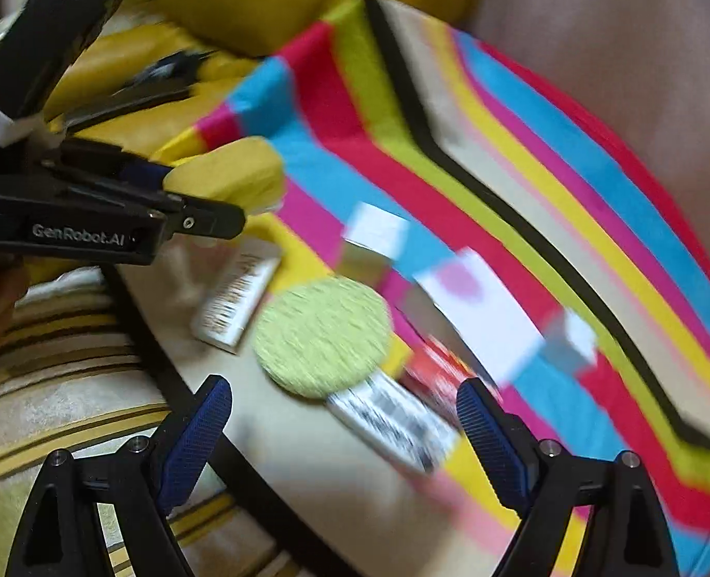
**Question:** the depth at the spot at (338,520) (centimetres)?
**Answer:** around 14.2 centimetres

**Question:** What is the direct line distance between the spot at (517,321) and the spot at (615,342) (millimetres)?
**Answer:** around 210 millimetres

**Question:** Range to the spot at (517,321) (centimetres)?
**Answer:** around 20.2 centimetres

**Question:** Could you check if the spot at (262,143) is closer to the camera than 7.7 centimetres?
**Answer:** no

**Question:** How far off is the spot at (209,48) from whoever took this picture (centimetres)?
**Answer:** around 41.1 centimetres

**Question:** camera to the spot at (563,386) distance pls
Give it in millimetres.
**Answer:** around 225 millimetres

